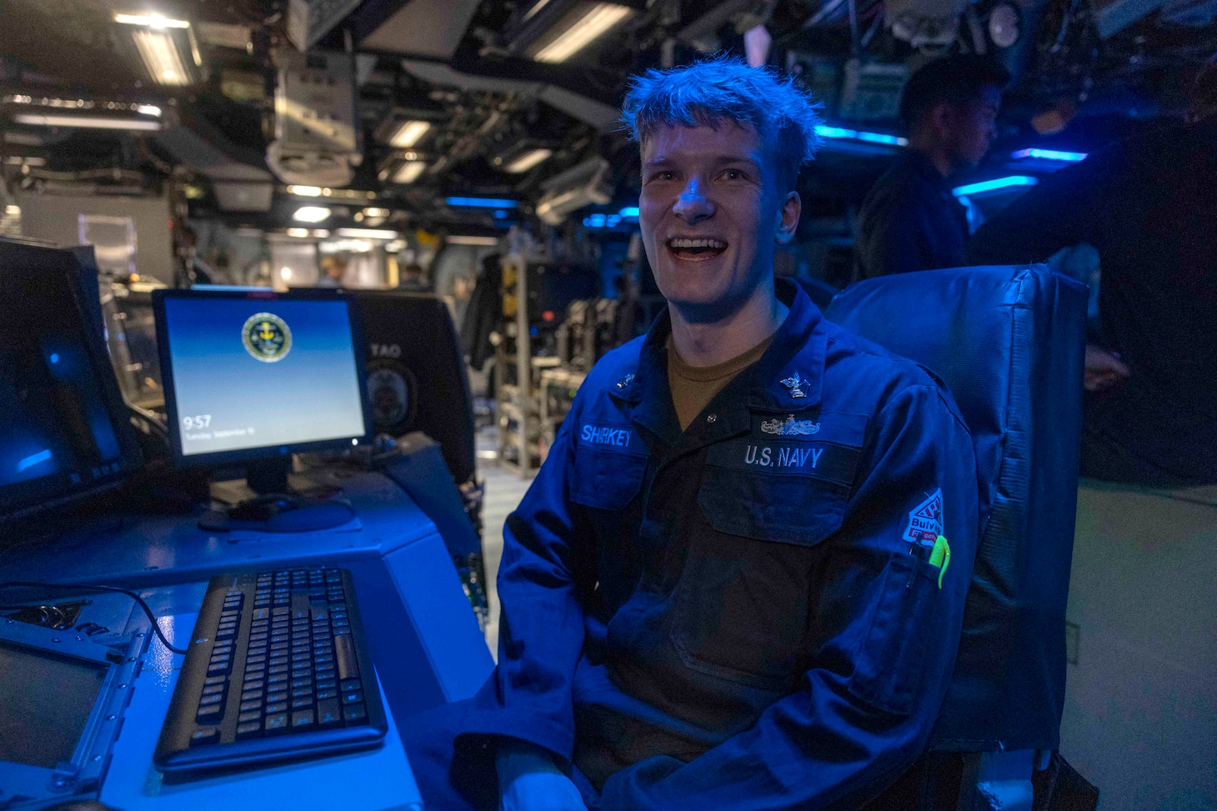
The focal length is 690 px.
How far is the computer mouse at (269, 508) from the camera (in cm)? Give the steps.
Edges: (231, 518), (293, 496)
Physical size: about 14.7 cm
Apparent size = sqrt((293 - 231)^2 + (518 - 496)^2) = 66 px
Distance = focal length * physical size / apparent size = 690 * 14.7 / 66 = 153.7 cm
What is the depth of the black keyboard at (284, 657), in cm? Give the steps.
Edges: (163, 723), (386, 722)
Physical size: about 26.0 cm
Apparent size = sqrt((386 - 163)^2 + (723 - 722)^2) = 223 px
Distance = focal length * physical size / apparent size = 690 * 26.0 / 223 = 80.4 cm
